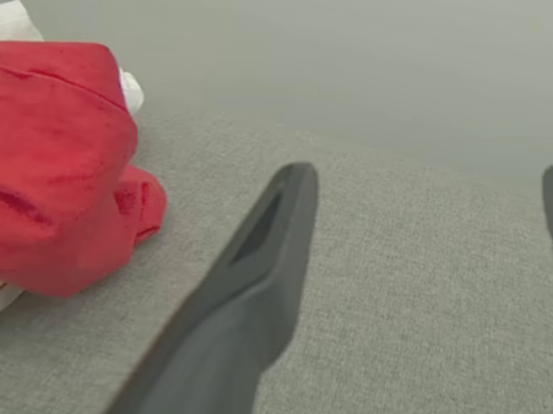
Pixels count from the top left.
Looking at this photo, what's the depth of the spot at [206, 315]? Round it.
roughly 8 centimeters
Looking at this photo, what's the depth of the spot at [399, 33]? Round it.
roughly 68 centimeters
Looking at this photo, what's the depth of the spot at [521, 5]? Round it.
roughly 61 centimeters
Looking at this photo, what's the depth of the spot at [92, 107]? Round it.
roughly 26 centimeters
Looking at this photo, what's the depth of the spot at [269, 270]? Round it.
roughly 9 centimeters
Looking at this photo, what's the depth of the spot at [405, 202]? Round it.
roughly 40 centimeters
